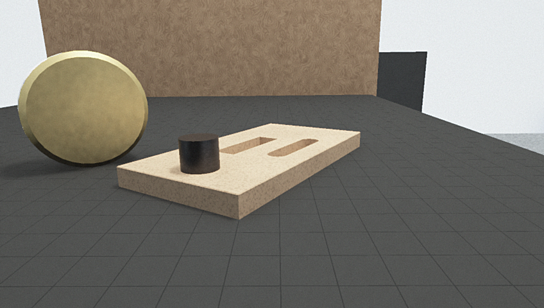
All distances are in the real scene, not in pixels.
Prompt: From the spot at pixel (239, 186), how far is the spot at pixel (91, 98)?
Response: 14.5 centimetres

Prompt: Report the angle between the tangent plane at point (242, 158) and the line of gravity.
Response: 90 degrees

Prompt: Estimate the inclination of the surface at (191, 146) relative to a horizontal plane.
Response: 90 degrees

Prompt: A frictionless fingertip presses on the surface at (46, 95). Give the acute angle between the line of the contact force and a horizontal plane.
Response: 0 degrees

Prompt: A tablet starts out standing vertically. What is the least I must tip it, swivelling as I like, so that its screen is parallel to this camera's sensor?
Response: 15 degrees

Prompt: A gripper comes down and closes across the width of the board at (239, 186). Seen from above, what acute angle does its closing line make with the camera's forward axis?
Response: 58 degrees

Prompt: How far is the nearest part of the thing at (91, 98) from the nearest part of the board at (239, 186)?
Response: 3.9 centimetres

